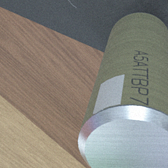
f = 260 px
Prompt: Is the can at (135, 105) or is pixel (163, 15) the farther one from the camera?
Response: Pixel (163, 15).

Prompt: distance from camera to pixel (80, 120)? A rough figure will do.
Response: 30 cm.

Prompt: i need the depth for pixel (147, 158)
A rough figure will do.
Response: 12 cm.

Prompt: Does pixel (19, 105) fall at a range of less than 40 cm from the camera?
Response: Yes.

